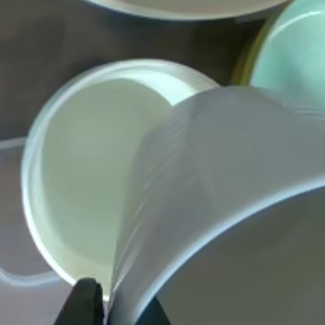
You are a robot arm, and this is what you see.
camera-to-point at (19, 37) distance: 10.3 in
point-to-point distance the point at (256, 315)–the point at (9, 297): 7.0 in
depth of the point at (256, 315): 5.8 in
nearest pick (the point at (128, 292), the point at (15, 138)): The point at (128, 292)
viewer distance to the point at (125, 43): 10.7 in
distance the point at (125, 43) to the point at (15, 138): 2.9 in
